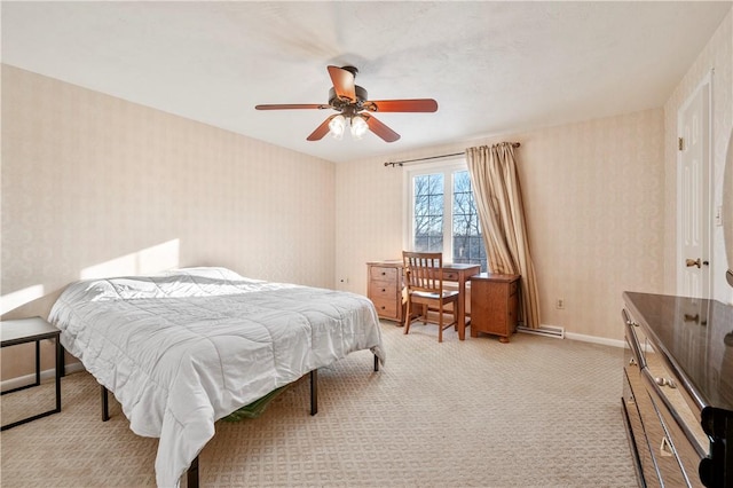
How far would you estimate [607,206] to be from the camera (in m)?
3.36

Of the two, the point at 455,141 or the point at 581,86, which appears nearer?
the point at 581,86

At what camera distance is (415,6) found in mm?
1746

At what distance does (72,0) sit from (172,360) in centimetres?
199

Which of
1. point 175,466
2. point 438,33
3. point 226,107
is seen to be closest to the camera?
point 175,466

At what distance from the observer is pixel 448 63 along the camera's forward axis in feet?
7.61

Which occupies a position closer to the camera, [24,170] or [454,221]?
[24,170]

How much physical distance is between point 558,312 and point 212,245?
13.0 feet

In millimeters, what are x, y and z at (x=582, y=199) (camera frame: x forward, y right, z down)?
(3488, 2324, -475)

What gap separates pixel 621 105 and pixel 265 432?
13.2 feet

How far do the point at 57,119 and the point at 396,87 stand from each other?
2.74 metres

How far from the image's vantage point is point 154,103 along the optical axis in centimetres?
304

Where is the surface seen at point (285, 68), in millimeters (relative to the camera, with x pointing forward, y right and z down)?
(2365, -589, -1283)

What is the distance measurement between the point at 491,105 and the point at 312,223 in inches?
116

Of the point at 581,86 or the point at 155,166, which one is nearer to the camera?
the point at 581,86

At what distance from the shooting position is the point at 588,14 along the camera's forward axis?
180 cm

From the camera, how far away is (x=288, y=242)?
4555 millimetres

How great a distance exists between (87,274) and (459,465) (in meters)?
3.18

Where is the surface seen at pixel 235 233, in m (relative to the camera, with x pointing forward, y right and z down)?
(3.91, -1.58, -0.13)

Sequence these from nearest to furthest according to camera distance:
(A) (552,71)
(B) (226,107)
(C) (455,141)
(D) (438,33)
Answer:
(D) (438,33) → (A) (552,71) → (B) (226,107) → (C) (455,141)

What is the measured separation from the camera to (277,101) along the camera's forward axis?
2908 mm

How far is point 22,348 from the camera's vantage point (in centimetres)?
246

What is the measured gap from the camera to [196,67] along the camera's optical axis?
7.82 feet
